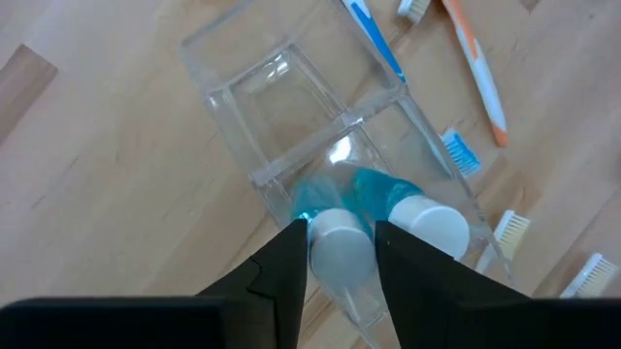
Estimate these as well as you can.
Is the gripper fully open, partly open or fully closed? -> Partly open
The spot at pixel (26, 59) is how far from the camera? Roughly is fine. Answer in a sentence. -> The distance between the lens and the spot at pixel (26, 59) is 17 cm.
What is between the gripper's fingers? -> A white-capped teal bottle
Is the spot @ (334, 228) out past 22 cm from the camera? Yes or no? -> No.
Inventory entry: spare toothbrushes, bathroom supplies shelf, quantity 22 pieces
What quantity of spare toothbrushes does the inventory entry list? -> The entry lists 22 pieces.
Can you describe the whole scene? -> A clear, divided container sits on a wooden surface, with two white-capped teal bottles in one of its compartments. Several toothbrushes lie scattered to the right of it. Black gripper fingers reach in from the bottom of the view, on either side of one bottle's cap.
